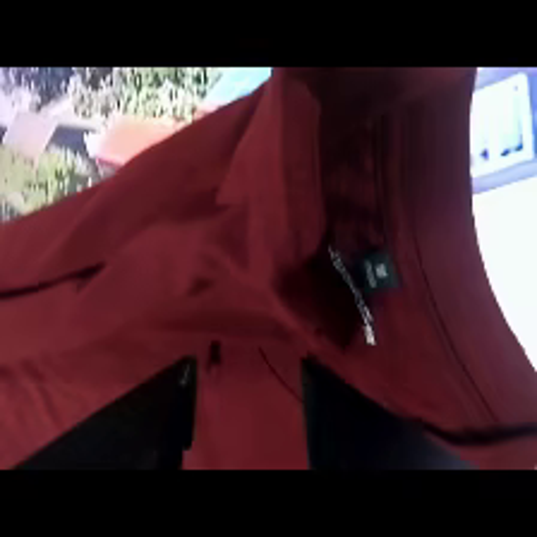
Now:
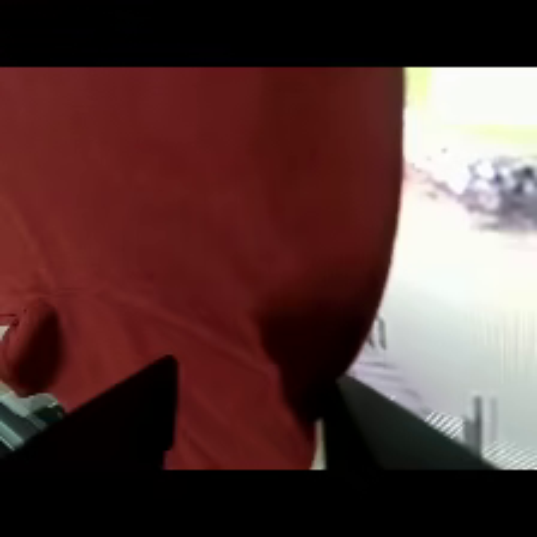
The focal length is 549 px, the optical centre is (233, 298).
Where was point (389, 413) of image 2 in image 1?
on the gripper
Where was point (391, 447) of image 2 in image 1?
on the gripper
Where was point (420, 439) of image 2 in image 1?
on the gripper
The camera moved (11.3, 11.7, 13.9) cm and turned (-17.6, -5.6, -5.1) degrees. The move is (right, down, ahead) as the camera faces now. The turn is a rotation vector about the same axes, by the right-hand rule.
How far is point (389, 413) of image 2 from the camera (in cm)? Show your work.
In image 1: it moves with the camera, so can't triangulate
Depth by eye ~ 12.4 cm
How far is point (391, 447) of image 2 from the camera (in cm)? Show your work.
In image 1: it moves with the camera, so can't triangulate
Depth by eye ~ 11.0 cm
